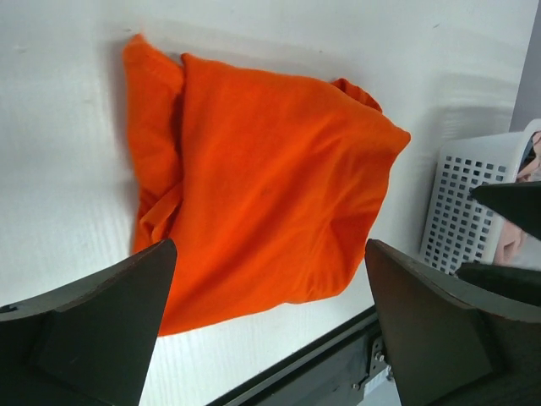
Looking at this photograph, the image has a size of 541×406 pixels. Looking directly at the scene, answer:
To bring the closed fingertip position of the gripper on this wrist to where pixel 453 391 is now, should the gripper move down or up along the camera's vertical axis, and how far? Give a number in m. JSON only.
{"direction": "down", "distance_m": 0.026}

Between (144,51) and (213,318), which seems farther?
(213,318)

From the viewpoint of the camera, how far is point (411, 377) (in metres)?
0.102

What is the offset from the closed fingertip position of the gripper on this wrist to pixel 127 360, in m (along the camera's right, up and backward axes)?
(-0.043, -0.030, 0.048)

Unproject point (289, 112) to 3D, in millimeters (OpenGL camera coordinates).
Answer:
(12, 68, -238)

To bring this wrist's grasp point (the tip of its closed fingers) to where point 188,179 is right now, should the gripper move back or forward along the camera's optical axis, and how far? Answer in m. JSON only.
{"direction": "forward", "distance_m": 0.061}

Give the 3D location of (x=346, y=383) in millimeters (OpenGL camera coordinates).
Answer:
(101, -242, -455)

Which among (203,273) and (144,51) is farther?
(203,273)

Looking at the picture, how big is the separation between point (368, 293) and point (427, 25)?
1.060 feet

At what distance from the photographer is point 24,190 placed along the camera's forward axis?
0.182 meters

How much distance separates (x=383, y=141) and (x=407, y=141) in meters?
0.029

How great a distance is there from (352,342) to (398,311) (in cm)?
36.0

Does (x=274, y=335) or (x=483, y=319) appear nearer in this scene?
(x=483, y=319)

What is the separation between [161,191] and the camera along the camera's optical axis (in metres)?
0.210

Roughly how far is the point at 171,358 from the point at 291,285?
11.6cm

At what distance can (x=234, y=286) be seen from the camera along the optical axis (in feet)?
0.825

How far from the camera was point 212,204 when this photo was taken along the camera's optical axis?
22.8 cm

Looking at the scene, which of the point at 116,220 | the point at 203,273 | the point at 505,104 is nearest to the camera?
the point at 116,220

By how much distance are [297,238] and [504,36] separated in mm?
457

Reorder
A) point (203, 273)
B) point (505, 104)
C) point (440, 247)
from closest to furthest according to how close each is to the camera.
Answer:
point (203, 273), point (440, 247), point (505, 104)

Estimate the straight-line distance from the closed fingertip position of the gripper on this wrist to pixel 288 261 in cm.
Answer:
12.5

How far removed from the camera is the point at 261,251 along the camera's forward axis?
0.828ft

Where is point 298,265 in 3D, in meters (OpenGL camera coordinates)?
(0.022, -0.048, -0.279)

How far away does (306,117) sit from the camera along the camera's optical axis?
242 mm

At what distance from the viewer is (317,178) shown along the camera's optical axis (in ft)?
0.859

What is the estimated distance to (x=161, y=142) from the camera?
0.648 feet

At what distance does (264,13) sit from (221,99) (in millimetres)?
82
